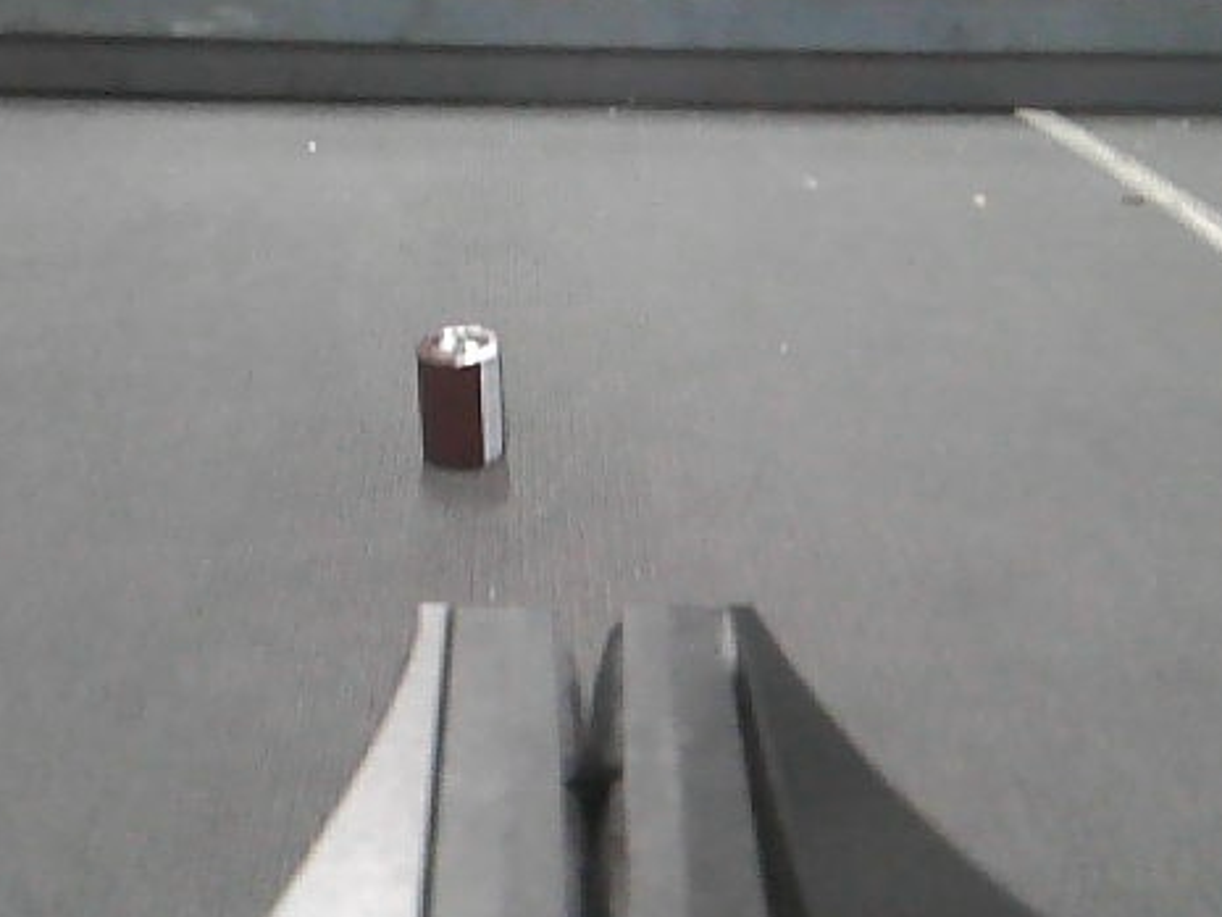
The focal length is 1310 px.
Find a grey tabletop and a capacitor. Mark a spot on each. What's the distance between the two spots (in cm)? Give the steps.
Grey tabletop: at (67, 553), depth ≈ 43.4 cm
Capacitor: at (461, 400), depth ≈ 45.8 cm
Offset across the image ≈ 13.6 cm
Depth offset = 45.8 − 43.4 = 2.4 cm
Distance = √(offset across the image² + depth offset²) = √(13.6² + 2.4²) = 13.8 cm
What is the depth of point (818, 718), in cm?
10.3
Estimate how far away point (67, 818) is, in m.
0.325
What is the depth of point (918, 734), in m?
0.350
